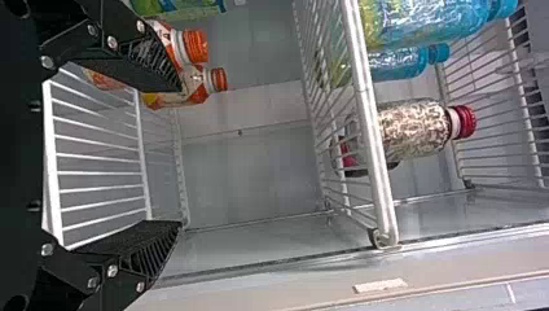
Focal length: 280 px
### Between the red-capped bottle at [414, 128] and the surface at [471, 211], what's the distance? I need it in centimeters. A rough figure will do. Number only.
17

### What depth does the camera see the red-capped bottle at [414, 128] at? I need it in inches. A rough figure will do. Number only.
11

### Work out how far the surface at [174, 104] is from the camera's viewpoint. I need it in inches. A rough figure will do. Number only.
17

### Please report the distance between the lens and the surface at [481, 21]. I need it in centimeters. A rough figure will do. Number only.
30

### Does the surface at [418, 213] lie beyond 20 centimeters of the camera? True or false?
True.

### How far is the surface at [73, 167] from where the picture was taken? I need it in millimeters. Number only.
541

